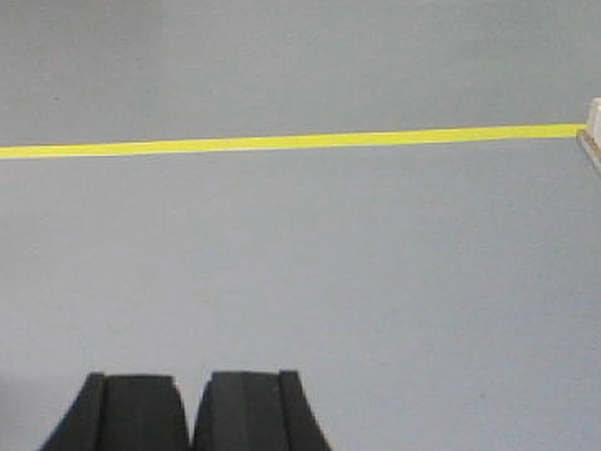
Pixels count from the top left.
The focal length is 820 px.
Query: Of the two, the spot at (x=78, y=143) and the spot at (x=480, y=337), which one is farther back? Use a full sentence.
Result: Of the spot at (x=78, y=143) and the spot at (x=480, y=337), the one with the larger depth is the spot at (x=78, y=143).
Query: Nearer to camera: the spot at (x=120, y=368), or the spot at (x=561, y=262)? Use a full sentence.
Result: Out of the spot at (x=120, y=368) and the spot at (x=561, y=262), closest to the camera is the spot at (x=120, y=368).
Query: How far are the spot at (x=120, y=368) and the spot at (x=284, y=269) from each other, in metres? Use a full sentence.
Result: The vector from the spot at (x=120, y=368) to the spot at (x=284, y=269) has a length of 0.37 m.
Query: Estimate the distance from the camera to the spot at (x=284, y=269). Measure in metres. Use a full sentence.
Result: The distance between the lens and the spot at (x=284, y=269) is 1.47 m.
Query: Estimate depth: the spot at (x=397, y=412). Measure in metres. Use a full sentence.
Result: The spot at (x=397, y=412) sits 1.21 m from the camera.
Query: How far apart, point to point, are the spot at (x=480, y=337) and the spot at (x=78, y=143), in metres? Use a full sentence.
Result: Measured point to point, the spot at (x=480, y=337) and the spot at (x=78, y=143) are 1.00 m apart.
Query: Estimate the camera's range to the spot at (x=145, y=108). Measure in metres. Use a full sentence.
Result: From the lens, the spot at (x=145, y=108) is about 1.97 m away.
